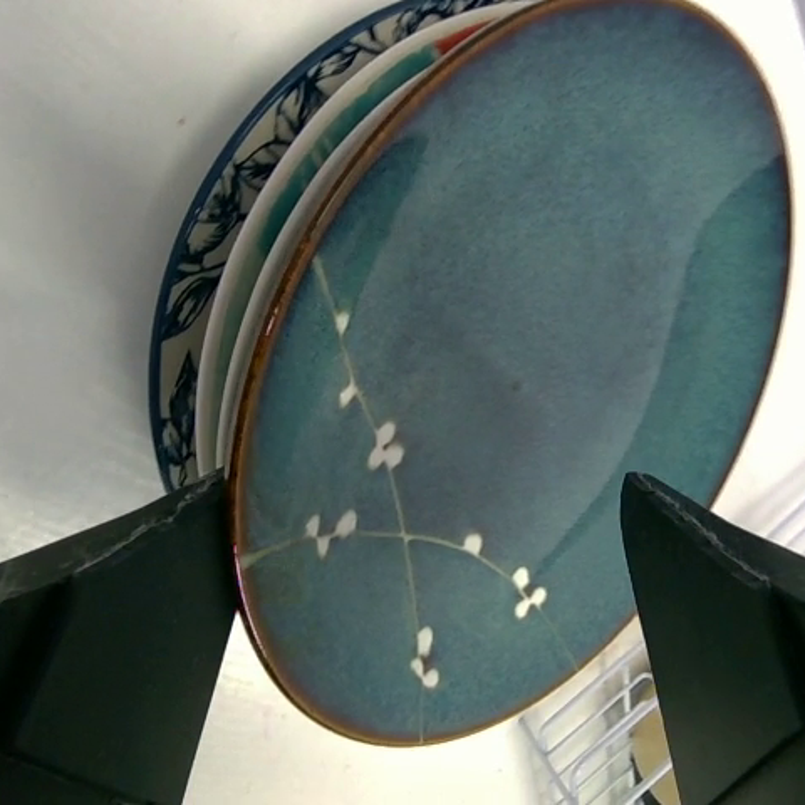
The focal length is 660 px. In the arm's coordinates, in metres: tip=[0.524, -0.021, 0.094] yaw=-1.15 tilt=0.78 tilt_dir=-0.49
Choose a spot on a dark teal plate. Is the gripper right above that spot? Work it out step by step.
Dark teal plate: pixel (529, 306)
Going straight down, the gripper lands at: (378, 439)
Gap right in the picture ≈ 0.053 m
Gap up in the picture ≈ 0.025 m
Picture right, in the arm's axes = (cos(yaw), sin(yaw)) = (cos(-1.15), sin(-1.15)) = (0.408, -0.913)
Picture up, in the arm's axes = (-sin(yaw), cos(yaw)) = (0.913, 0.408)
Move = gap right × picture right + gap up × picture up = 0.053 × (0.408, -0.913) + 0.025 × (0.913, 0.408) = (0.044, -0.038) m
Target = tip + move = (0.524, -0.021) + (0.044, -0.038) = (0.568, -0.059) m
Distance to move = √(0.044² + (-0.038)²) = 0.058 m
Lined up (within 0.02 m)? 0.058 ≥ 0.02, so no
